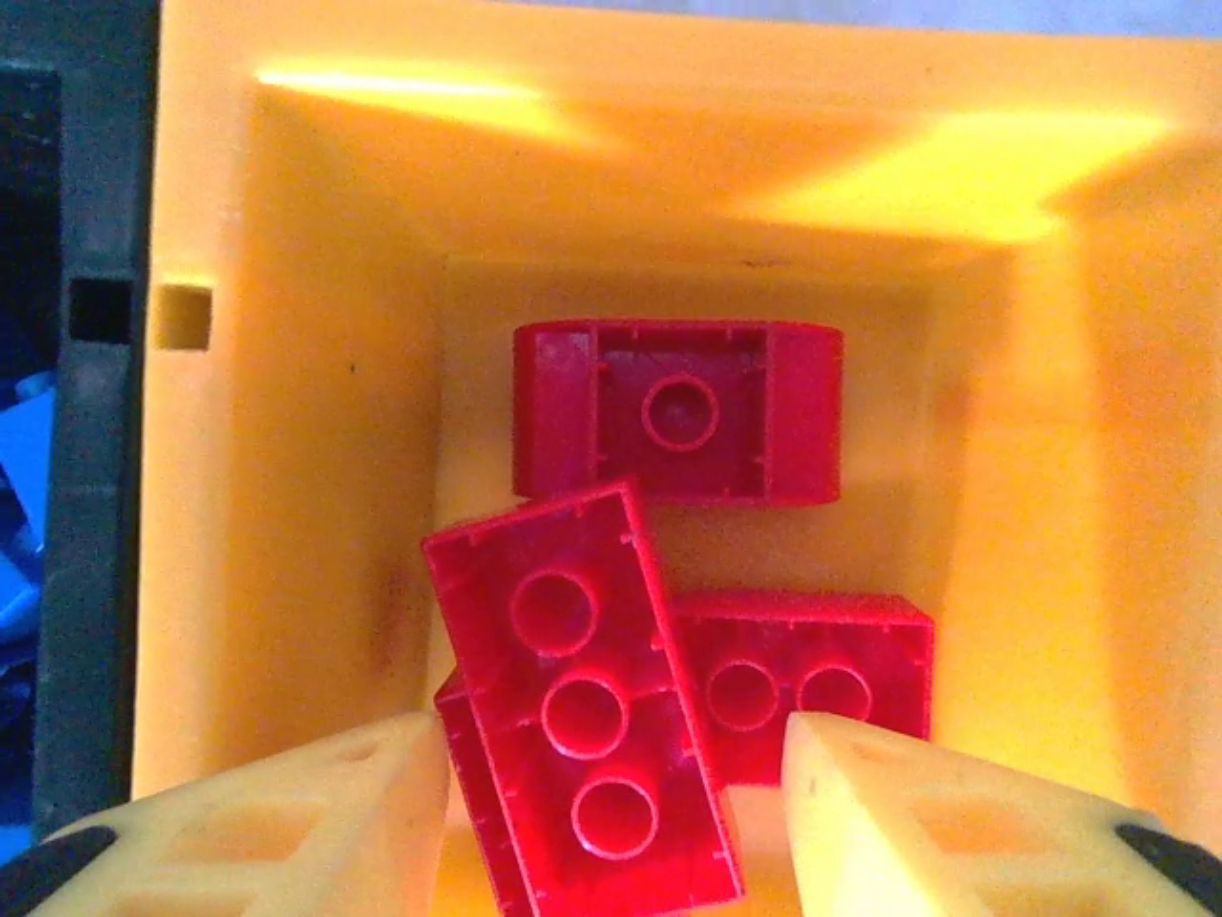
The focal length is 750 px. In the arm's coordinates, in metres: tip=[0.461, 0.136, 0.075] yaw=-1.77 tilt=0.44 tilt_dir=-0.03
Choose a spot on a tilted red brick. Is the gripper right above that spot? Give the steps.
Tilted red brick: pixel (583, 707)
Spot straight below the gripper: (624, 705)
Error right in the image ≈ -0.006 m
Error up in the image ≈ -0.001 m
Image right, in the arm's axes = (cos(yaw), sin(yaw)) = (cos(-1.77), sin(-1.77)) = (-0.198, -0.980)
Image up, in the arm's axes = (-sin(yaw), cos(yaw)) = (0.980, -0.198)
Move = error right · image right + error up · image up = -0.006 · (-0.198, -0.980) + (-0.001) · (0.980, -0.198) = (0.000, 0.006) m
Target = tip + move = (0.461, 0.136) + (0.000, 0.006) = (0.461, 0.142) m
Distance to move = √(0.000² + 0.006²) = 0.006 m
Lined up (within 0.02 m)? 0.006 < 0.02, so yes
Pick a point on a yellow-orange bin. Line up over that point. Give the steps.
Yellow-orange bin: pixel (287, 478)
Spot straight below the gripper: (624, 705)
Error right in the image ≈ -0.039 m
Error up in the image ≈ 0.034 m
Image right, in the arm's axes = (cos(yaw), sin(yaw)) = (cos(-1.77), sin(-1.77)) = (-0.198, -0.980)
Image up, in the arm's axes = (-sin(yaw), cos(yaw)) = (0.980, -0.198)
Move = error right · image right + error up · image up = -0.039 · (-0.198, -0.980) + 0.034 · (0.980, -0.198) = (0.041, 0.031) m
Target = tip + move = (0.461, 0.136) + (0.041, 0.031) = (0.502, 0.167) m
Distance to move = √(0.041² + 0.031²) = 0.051 m
Lined up before the move (within 0.02 m)? 0.051 ≥ 0.02, so no
